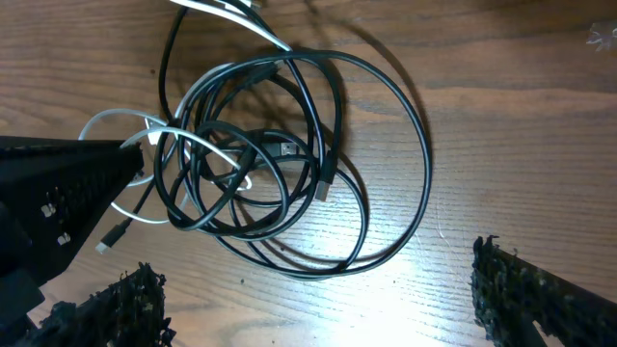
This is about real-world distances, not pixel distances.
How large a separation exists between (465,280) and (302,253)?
0.12 m

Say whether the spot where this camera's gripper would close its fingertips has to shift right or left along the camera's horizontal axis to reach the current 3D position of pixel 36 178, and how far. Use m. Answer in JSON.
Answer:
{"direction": "left", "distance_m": 0.121}

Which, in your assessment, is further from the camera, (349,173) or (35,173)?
(349,173)

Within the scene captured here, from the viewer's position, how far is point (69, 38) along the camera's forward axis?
1.001 feet

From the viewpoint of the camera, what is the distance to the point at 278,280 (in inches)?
10.95

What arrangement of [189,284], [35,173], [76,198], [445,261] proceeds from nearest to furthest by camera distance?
[35,173] → [76,198] → [445,261] → [189,284]

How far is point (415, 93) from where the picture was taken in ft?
0.68

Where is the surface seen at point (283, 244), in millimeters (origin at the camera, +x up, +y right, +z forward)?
(-62, -18, 268)

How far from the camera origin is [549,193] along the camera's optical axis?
190 mm

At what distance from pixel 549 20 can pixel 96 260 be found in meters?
0.47

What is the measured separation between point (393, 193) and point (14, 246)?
211mm

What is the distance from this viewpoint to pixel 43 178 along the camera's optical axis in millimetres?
142

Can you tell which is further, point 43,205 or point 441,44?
point 441,44

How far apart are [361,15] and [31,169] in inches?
7.99

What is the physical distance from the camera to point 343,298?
0.26 metres

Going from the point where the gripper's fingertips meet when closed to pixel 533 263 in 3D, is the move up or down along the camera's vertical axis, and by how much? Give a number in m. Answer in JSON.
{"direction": "down", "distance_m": 0.025}

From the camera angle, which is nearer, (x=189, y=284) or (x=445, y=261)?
(x=445, y=261)

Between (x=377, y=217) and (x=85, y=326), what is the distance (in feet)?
0.64

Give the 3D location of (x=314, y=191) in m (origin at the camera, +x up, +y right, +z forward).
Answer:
(-0.014, 0.007, 0.225)

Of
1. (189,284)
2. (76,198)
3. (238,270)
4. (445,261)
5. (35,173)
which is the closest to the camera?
(35,173)

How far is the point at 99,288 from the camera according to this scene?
377 millimetres

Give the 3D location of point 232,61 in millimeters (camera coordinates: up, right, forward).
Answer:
(88, -58, 248)

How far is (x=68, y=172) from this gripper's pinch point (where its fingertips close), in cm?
13.6

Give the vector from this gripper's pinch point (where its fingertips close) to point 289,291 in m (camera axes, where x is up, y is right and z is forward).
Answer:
(-0.071, -0.014, 0.182)

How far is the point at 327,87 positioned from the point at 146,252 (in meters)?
0.26

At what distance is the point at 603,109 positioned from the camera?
0.17 metres

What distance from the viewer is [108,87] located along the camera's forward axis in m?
0.30
